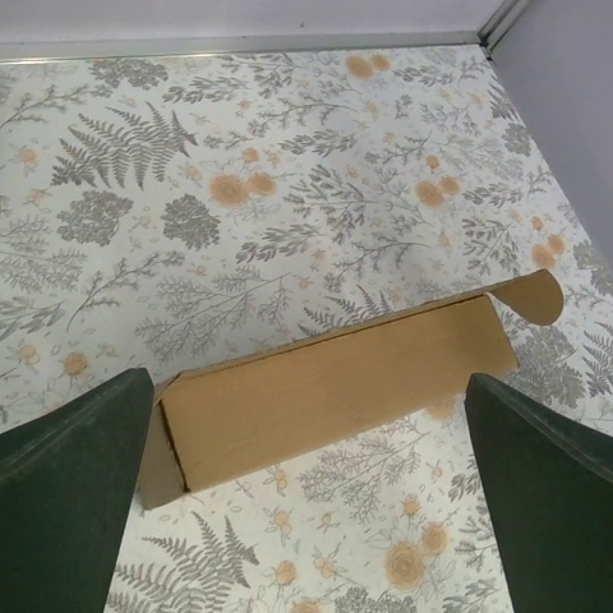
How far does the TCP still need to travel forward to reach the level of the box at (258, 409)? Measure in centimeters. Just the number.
8.1
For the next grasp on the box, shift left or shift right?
left
